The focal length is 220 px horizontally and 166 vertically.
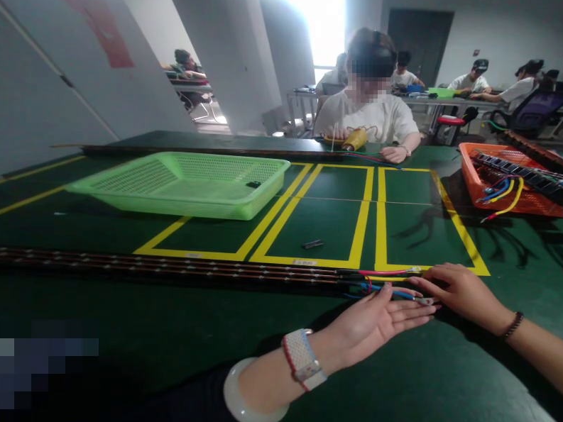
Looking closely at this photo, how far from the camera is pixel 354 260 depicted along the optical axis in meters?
0.375

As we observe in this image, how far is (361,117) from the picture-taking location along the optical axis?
39.70 inches

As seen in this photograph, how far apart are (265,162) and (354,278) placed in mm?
491

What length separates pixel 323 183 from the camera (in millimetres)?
662

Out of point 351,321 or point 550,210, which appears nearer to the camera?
point 351,321

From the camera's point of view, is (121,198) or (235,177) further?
(235,177)

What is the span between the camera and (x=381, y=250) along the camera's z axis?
1.251 ft

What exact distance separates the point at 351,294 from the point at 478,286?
6.91 inches

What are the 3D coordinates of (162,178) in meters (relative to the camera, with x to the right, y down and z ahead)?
(-0.284, -0.107, 0.737)

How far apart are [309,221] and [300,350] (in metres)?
0.329

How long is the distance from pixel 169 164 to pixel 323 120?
2.294ft

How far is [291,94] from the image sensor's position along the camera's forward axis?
104.06 inches

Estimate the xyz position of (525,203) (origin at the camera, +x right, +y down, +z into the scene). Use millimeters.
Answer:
(621, -36, 412)

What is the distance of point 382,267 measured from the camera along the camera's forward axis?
0.342 metres

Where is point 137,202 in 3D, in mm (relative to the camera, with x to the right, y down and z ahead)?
(-264, -19, 577)

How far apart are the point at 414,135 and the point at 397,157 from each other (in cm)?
27.1

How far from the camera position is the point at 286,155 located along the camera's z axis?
32.32 inches

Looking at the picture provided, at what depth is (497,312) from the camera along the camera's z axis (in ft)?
0.621

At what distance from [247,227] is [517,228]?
0.597 m

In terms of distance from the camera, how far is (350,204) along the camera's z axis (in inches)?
21.20

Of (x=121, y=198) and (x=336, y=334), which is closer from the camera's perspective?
(x=336, y=334)
